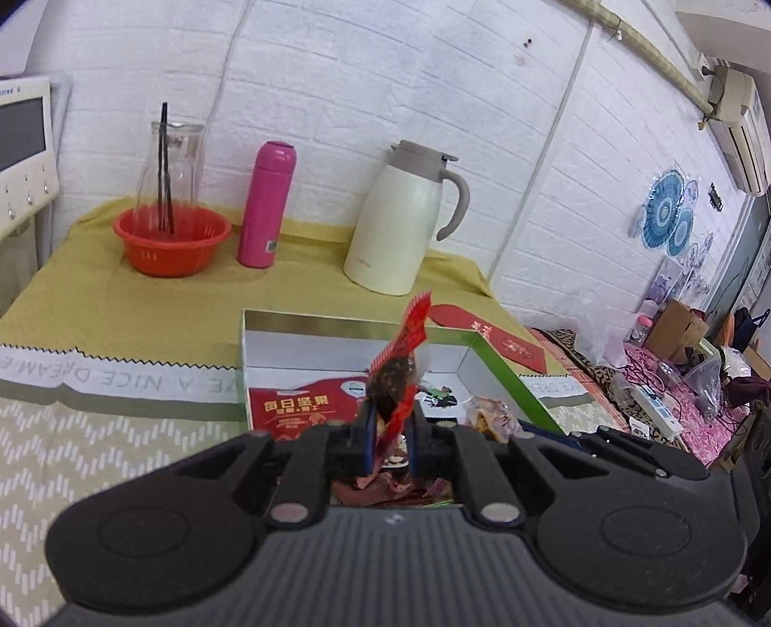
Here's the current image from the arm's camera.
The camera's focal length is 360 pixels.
**Question:** If a robot wrongly reported which side of the cream thermos jug the pink flask is on, what did it report, right or left?
**Answer:** Right.

**Question:** The pink flask would fall on which page of a book spread, right or left, if the image is printed as-is?
**Answer:** Left.

